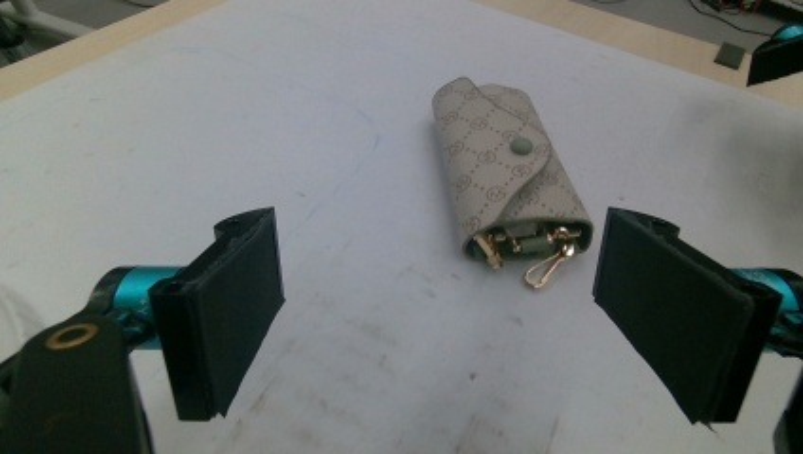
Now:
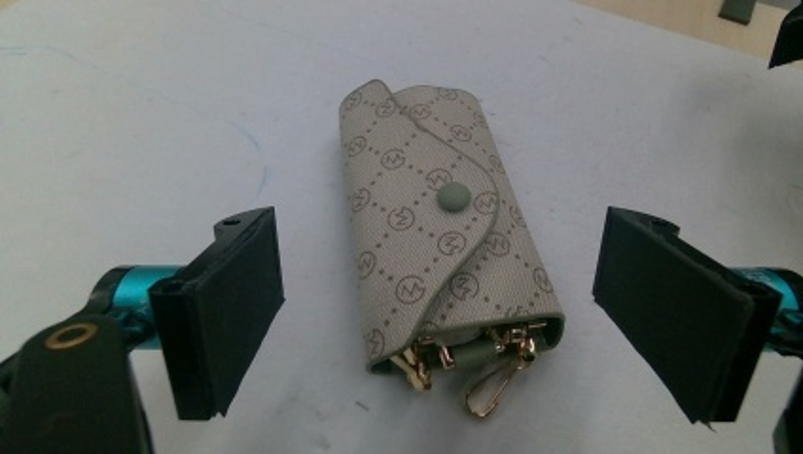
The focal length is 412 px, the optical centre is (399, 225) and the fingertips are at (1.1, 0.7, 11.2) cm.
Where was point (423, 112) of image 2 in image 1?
[496, 99]
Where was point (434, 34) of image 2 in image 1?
[493, 58]
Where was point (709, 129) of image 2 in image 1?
[701, 134]
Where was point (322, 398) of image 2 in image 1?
[428, 269]
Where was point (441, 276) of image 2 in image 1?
[516, 187]
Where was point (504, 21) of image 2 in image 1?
[546, 52]
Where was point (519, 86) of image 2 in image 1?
[557, 97]
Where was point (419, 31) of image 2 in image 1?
[482, 55]
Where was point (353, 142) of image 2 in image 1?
[447, 115]
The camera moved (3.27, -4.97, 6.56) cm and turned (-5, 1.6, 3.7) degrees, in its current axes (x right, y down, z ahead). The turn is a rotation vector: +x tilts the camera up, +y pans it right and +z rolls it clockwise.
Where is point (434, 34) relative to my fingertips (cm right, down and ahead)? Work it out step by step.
Match in image 1: (493, 58)
Lens distortion: small
With the camera's turn undone = (493, 58) rotated by (5, -1.6, -3.7) degrees = (472, 10)
Disparity in x = 472 - 434 = 38 px
Pixels from centre = 472 - 399 = 73 px
Depth = (focal length · move right - pixels from centre · move ahead) / disparity = (412 · 3.27 - 73 · 6.56) / 38 = (1347.24 - 478.88) / 38 = 868.36 / 38 = 22.9 cm
Right of the camera = (x - centre x) · depth / focal length = (434 - 399) · 22.9 / 412 = 1.9 cm
Down from the camera = (y - centre y) · depth / focal length = (34 - 225) · 22.9 / 412 = -10.6 cm
From the fingertips = (right, down, depth) - fingertips = (1.9, -10.6, 22.9) - (1.1, 0.7, 11.2) = (0.8, -11.3, 11.7) cm
Between the fingers? no
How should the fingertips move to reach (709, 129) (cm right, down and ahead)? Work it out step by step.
Match in image 1: (701, 134)
Lens distortion: small
With the camera's turn undone = (701, 134) rotated by (5, -1.6, -3.7) degrees = (683, 78)
Disparity in y = 78 - 129 = -51 px
Pixels from centre = 78 - 225 = -147 px
Depth = (focal length · move down - pixels from centre · move ahead) / disparity = (412 · (-4.97) - (-147) · 6.56) / (-51) = (-2047.64 - (-964.32)) / (-51) = -1083.32 / (-51) = 21.2 cm
Right of the camera ≈ 16.1 cm
Down from the camera ≈ -5.1 cm
From the fingertips = (right, down, depth) - fingertips = (16.1, -5.1, 21.2) - (1.1, 0.7, 11.2) = (15.0, -5.8, 10.0) cm
Between the fingers? no
